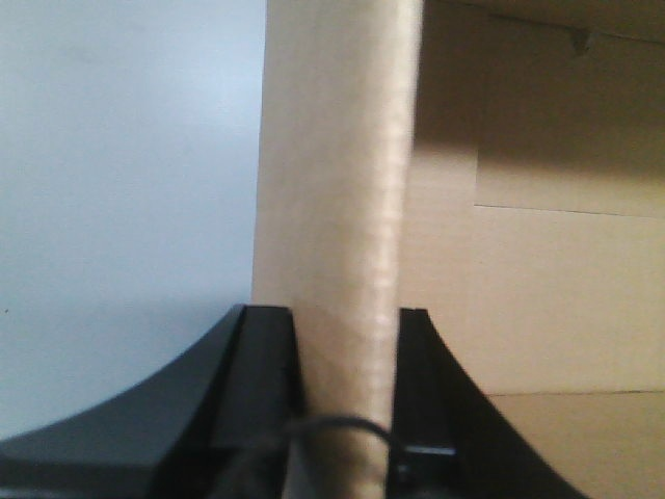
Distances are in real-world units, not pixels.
Let me check the distance from the spot at pixel (652,238) to the spot at pixel (380,348). Roughly is fine.

385 mm

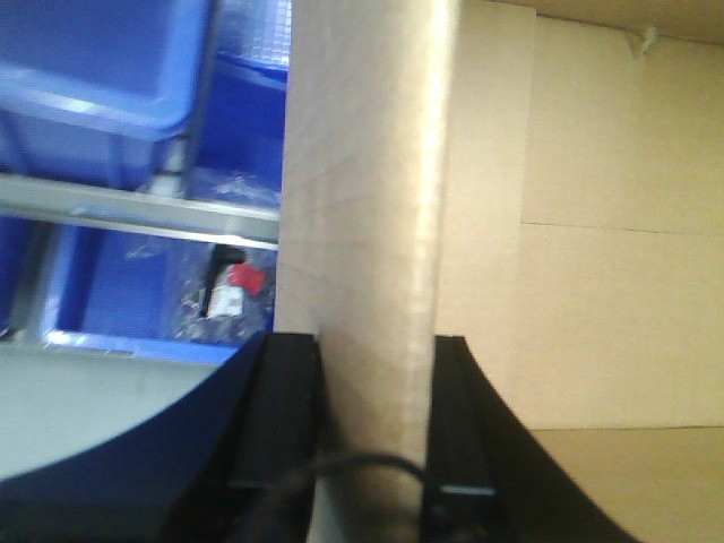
Let me check the distance from the spot at pixel (648,376) to the spot at pixel (672,296). Roughly is fine.

53 mm

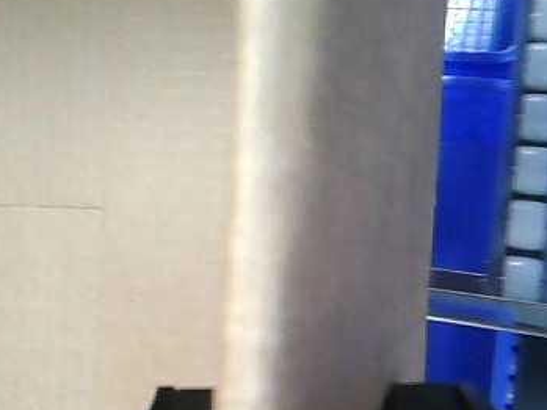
Let me check the distance from the spot at pixel (76,66) to the spot at pixel (408,349). Roughly is fine.

255 mm

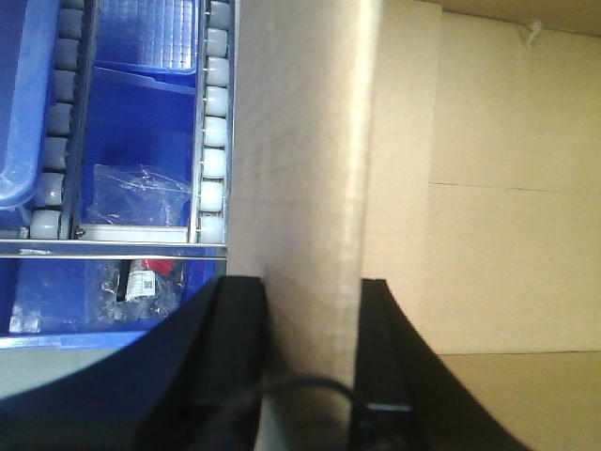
Let me check the distance from the spot at pixel (576,87) to the spot at pixel (244,180). Roughly is fine.

349 mm

